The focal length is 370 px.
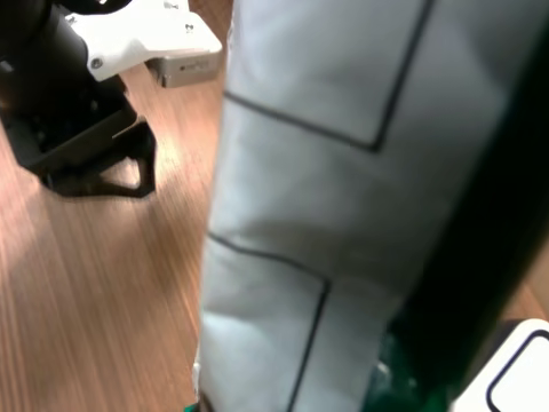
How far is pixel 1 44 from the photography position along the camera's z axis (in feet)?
0.519

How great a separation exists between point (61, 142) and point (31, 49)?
46 millimetres

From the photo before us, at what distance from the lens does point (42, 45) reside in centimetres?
17.2

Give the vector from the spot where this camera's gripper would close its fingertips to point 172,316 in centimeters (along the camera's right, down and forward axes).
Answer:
(-8.5, 5.7, 21.3)

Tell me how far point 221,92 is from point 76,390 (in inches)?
12.13

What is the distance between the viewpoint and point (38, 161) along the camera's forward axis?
0.191m

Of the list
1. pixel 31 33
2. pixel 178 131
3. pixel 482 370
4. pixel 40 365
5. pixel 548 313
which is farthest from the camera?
pixel 548 313

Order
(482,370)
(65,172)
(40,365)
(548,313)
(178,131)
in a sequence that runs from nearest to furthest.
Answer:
(65,172), (40,365), (482,370), (178,131), (548,313)

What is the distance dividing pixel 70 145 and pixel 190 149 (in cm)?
18.1

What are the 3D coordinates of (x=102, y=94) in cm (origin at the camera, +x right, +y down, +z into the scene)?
(-9.5, -6.2, 20.3)

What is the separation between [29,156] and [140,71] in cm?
22.7

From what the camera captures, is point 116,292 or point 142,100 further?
point 142,100

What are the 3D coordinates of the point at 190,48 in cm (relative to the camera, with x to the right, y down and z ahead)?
(-5.1, -9.6, 22.5)

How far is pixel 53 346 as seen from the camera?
27.5 cm

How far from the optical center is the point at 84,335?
0.931 feet

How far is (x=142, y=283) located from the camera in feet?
1.020

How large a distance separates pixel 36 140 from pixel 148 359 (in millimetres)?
186

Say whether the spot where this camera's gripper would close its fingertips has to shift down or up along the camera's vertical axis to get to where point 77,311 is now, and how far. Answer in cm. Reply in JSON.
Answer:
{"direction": "down", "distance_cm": 4.8}

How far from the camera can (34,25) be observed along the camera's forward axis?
0.165 m

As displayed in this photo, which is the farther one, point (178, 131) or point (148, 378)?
point (178, 131)

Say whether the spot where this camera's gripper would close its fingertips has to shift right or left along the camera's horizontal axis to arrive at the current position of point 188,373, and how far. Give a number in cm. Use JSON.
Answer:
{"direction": "left", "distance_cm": 6.9}

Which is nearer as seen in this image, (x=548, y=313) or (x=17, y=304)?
(x=17, y=304)

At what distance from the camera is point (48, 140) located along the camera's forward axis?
7.66 inches

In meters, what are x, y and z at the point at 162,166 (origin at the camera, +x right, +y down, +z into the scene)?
(-0.107, -0.038, 0.355)

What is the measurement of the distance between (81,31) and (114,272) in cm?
18.6

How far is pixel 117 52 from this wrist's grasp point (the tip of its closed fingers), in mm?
185

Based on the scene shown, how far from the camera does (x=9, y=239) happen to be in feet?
0.958
